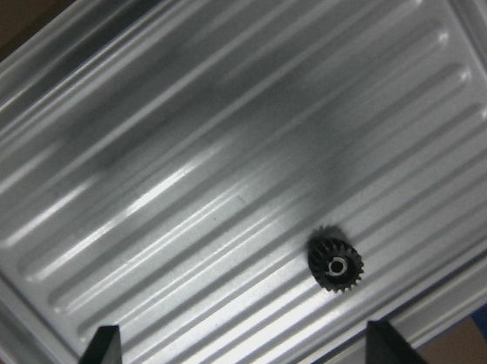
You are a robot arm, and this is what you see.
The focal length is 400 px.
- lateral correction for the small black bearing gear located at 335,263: right
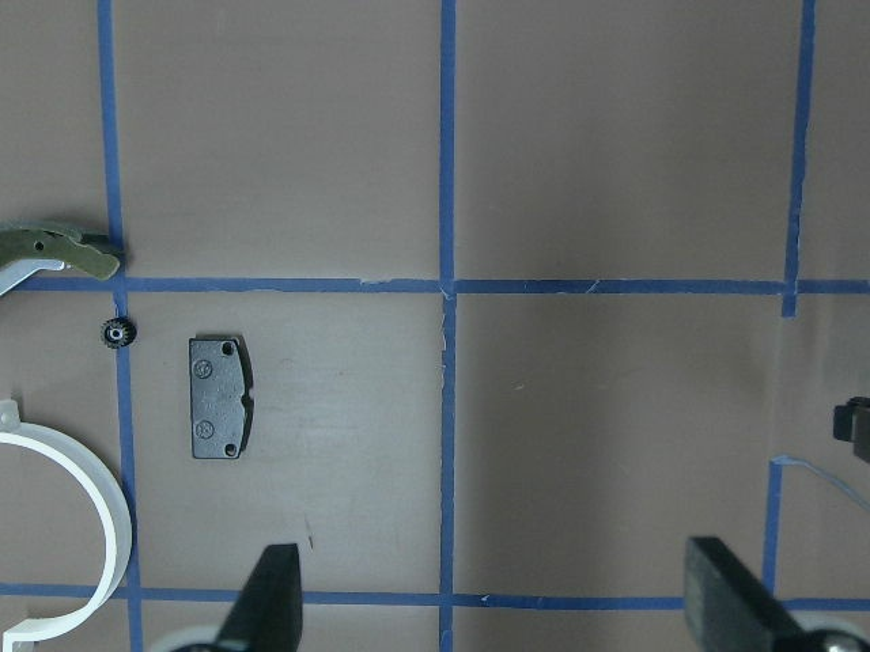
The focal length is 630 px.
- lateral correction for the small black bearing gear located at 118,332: left
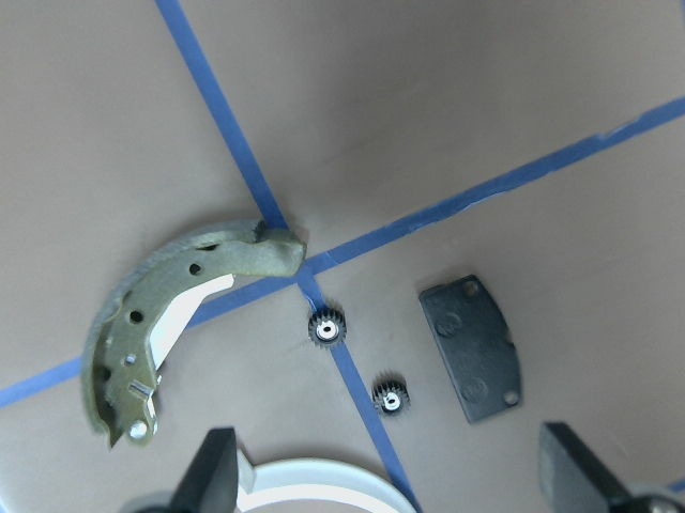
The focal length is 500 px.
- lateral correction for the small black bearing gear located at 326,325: left
